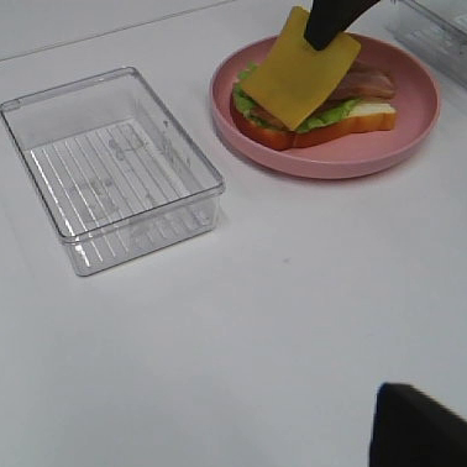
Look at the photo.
Does the cheese at pixel (298, 77) lie closer than 100 cm to the tips of the claw? Yes or no? yes
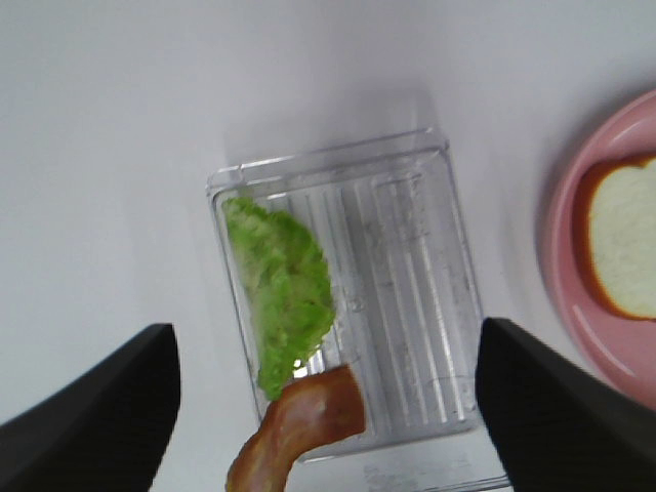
Does the plate at pixel (618, 343) lie closer than 60 cm to the tips of the claw? Yes or no? yes
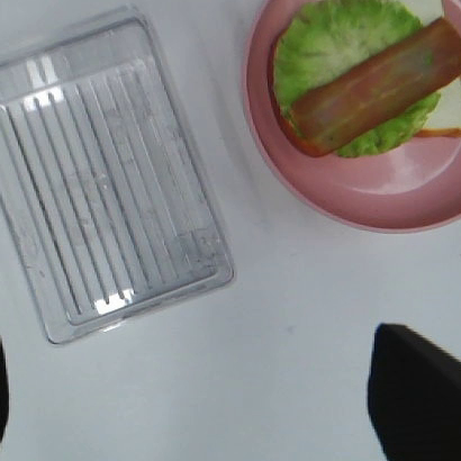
Does the plate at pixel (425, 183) lie closer than 50 cm to the tips of the claw? Yes or no? yes
